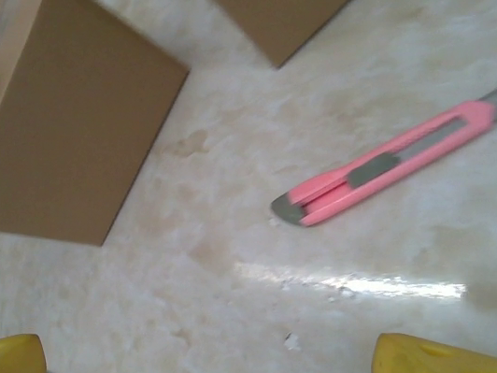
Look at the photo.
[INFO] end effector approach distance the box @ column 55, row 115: 25.7 centimetres.
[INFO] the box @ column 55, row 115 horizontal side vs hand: Left.
